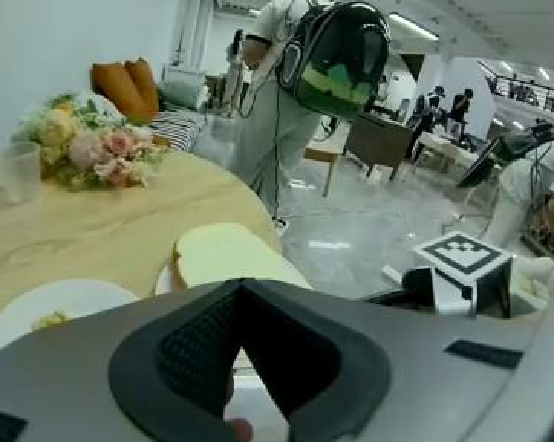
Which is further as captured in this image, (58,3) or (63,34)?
(63,34)

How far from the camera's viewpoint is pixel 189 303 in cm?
8.8

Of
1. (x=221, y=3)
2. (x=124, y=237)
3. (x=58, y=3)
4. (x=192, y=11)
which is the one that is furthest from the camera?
(x=221, y=3)

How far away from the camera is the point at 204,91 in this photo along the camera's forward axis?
2.11 metres

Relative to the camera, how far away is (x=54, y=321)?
134 mm

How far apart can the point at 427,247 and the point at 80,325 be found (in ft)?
0.81

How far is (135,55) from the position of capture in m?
1.47

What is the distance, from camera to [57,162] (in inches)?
10.51

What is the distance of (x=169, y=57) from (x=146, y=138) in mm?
3166

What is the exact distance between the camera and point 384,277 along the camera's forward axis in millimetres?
1564

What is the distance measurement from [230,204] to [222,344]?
0.959ft

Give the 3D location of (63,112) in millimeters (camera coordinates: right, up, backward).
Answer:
(-353, 166, -253)

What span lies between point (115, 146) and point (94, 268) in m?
0.21

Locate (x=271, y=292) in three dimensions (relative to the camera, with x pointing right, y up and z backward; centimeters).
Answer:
(-0.2, -3.1, -10.1)

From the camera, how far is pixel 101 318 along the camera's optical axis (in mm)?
68

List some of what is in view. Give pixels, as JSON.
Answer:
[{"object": "backpack", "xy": [325, 61]}]

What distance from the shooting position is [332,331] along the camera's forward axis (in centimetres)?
7.4

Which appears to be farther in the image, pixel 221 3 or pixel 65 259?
pixel 221 3
